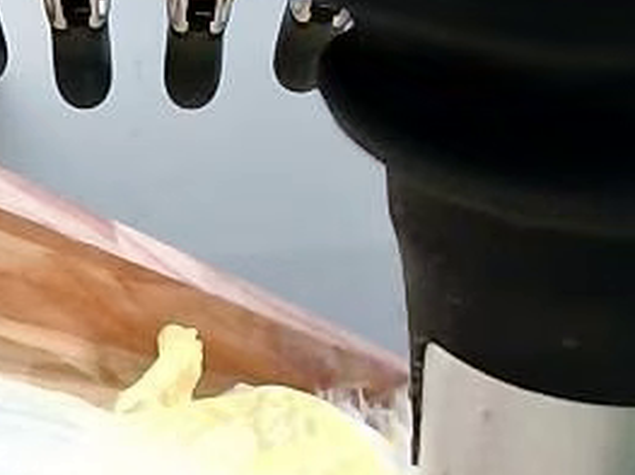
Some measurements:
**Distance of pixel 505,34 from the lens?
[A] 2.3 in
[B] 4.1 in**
A

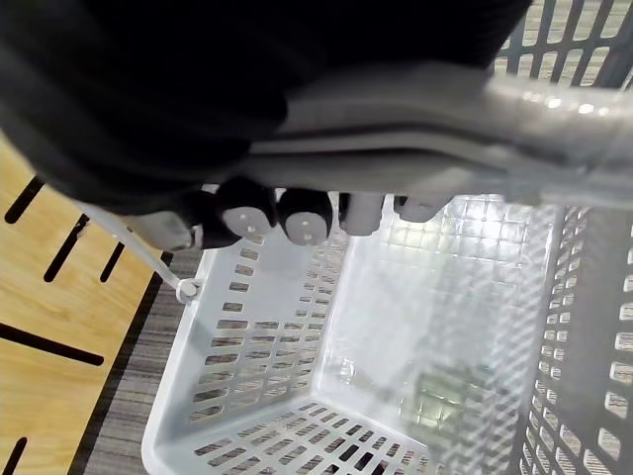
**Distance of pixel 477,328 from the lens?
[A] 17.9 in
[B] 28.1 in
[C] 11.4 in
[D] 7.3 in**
C

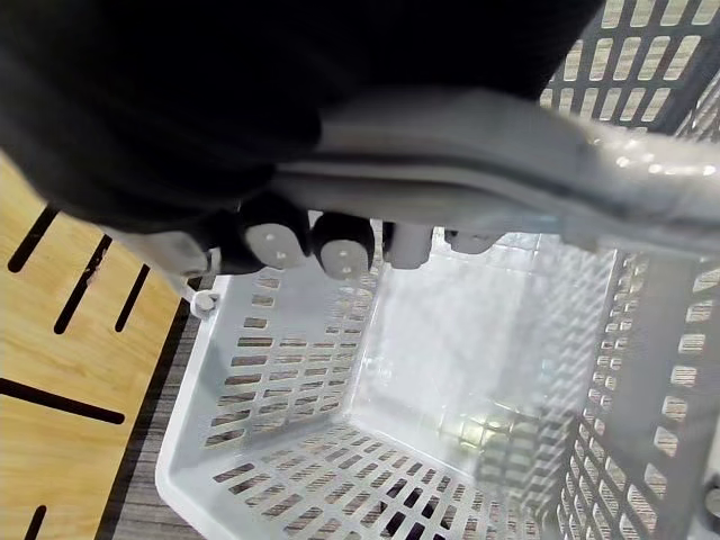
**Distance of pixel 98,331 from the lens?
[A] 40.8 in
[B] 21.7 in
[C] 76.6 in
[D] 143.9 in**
B

